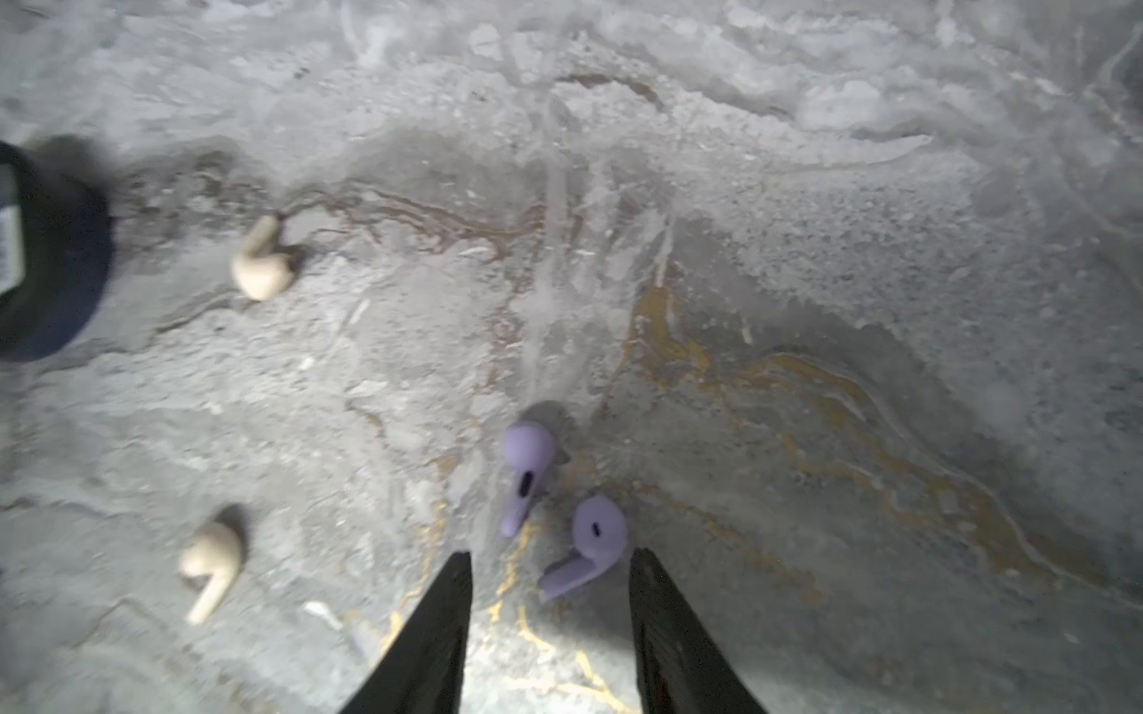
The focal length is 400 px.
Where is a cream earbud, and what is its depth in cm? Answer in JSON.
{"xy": [212, 559], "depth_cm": 13.3}
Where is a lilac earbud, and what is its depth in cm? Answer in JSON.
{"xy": [597, 522], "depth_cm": 11.5}
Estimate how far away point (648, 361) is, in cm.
12.6
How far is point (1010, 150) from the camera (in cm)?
11.7
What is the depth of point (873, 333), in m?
0.117
